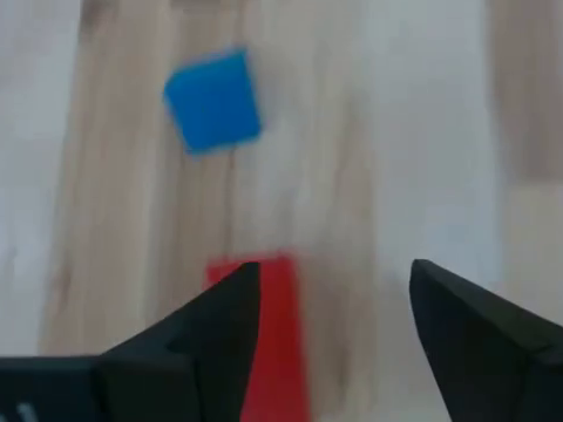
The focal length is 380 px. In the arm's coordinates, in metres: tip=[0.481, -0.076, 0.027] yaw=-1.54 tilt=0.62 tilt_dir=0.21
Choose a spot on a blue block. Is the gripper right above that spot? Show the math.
Blue block: at (214, 100)
Where the gripper would land: (341, 284)
Offset right in the image ≈ -0.046 m
Offset up in the image ≈ 0.067 m
Image right, in the arm's axes = (cos(yaw), sin(yaw)) = (cos(-1.54), sin(-1.54)) = (0.031, -1.000)
Image up, in the arm's axes = (-sin(yaw), cos(yaw)) = (1.000, 0.031)
Move = offset right × image right + offset up × image up = -0.046 × (0.031, -1.000) + 0.067 × (1.000, 0.031) = (0.066, 0.048) m
New position = tip + move = (0.481, -0.076) + (0.066, 0.048) = (0.547, -0.028) m
Length of the move = √(0.066² + 0.048²) = 0.082 m
Lined up (within 0.02 m)? 0.082 ≥ 0.02, so no
